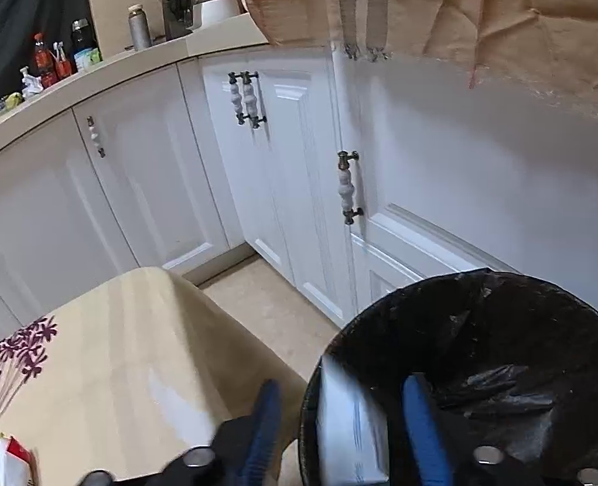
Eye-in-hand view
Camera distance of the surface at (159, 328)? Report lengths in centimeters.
Roughly 19.1 cm.
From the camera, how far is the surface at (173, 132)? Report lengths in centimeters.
Roughly 91.2 cm.
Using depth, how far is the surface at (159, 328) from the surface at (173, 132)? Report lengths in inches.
Roughly 33.3 in.
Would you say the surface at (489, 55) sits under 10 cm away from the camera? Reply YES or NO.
NO.
